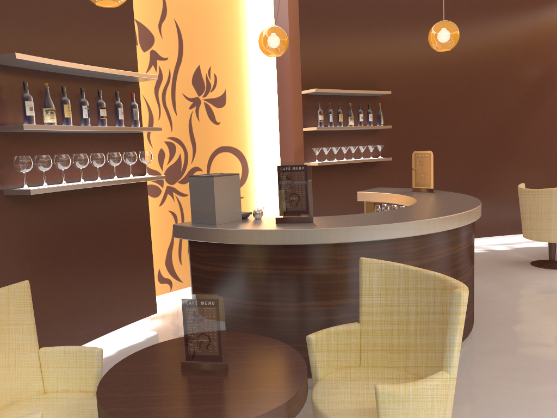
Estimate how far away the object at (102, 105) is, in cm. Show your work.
Edges: (98, 89), (103, 126)
Physical size ~ 29.6 cm
Size in pixels = sqrt((103 - 98)**2 + (126 - 89)**2) = 37 px
Focal length ~ 480 px
Distance from the camera = focal length * physical size / size in pixels = 480 * 29.6 / 37 = 384.0 cm
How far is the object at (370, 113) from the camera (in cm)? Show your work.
Edges: (369, 103), (369, 126)
Physical size ~ 30.1 cm
Size in pixels = 126 - 103 = 23 px
Distance from the camera = focal length * physical size / size in pixels = 480 * 30.1 / 23 = 628.2 cm
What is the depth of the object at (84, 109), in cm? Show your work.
Edges: (81, 87), (86, 125)
Physical size ~ 29.5 cm
Size in pixels = sqrt((86 - 81)**2 + (125 - 87)**2) = 38 px
Distance from the camera = focal length * physical size / size in pixels = 480 * 29.5 / 38 = 372.6 cm
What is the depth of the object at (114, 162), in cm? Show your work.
Edges: (114, 152), (114, 179)
Physical size ~ 22.2 cm
Size in pixels = 179 - 152 = 27 px
Distance from the camera = focal length * physical size / size in pixels = 480 * 22.2 / 27 = 394.7 cm
